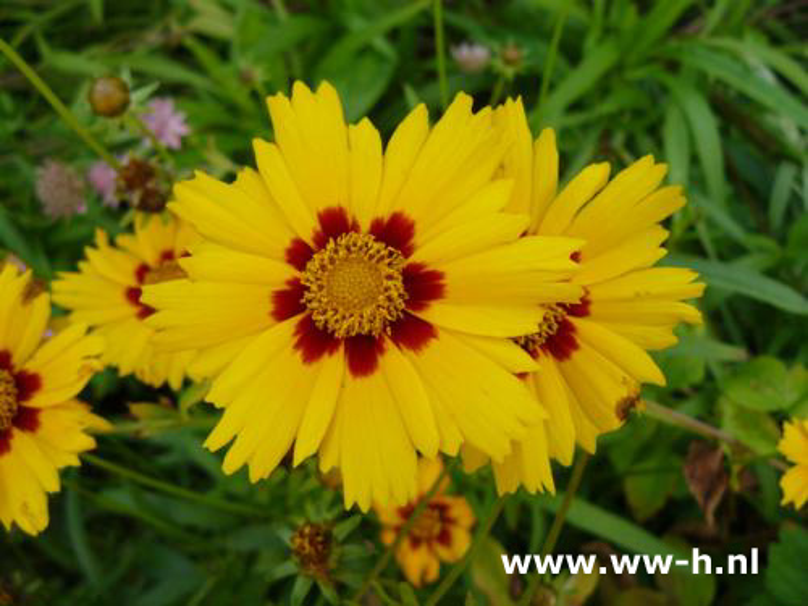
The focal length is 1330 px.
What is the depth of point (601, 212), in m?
0.166
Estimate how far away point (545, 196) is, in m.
0.166
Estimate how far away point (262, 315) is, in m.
0.161
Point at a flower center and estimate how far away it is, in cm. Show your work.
Location: (354, 286)
Edges: (312, 319), (399, 252)
Apparent span = √((399 - 312)² + (319 - 252)²) = 110 px
Real span ≈ 1.4 cm
Depth = focal length · real span / apparent span = 1330 · 1.4 / 110 = 16.9 cm
